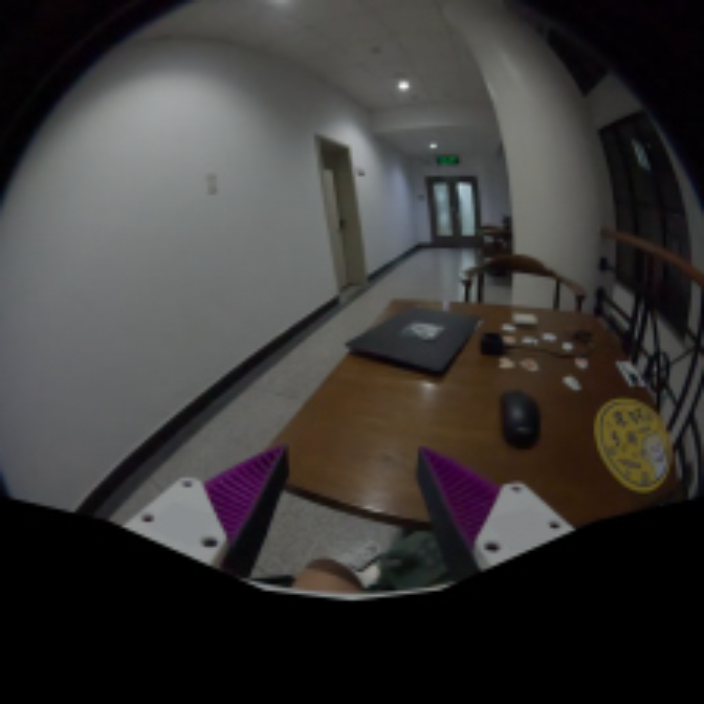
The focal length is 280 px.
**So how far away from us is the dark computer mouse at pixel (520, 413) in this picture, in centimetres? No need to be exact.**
32 centimetres

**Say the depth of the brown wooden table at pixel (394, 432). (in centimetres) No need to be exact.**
38 centimetres

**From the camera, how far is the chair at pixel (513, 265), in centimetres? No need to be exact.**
125 centimetres

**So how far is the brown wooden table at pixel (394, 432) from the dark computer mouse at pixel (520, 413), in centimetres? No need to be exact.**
18 centimetres

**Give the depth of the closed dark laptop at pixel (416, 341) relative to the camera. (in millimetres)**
601 millimetres

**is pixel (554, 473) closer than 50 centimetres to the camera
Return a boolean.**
True

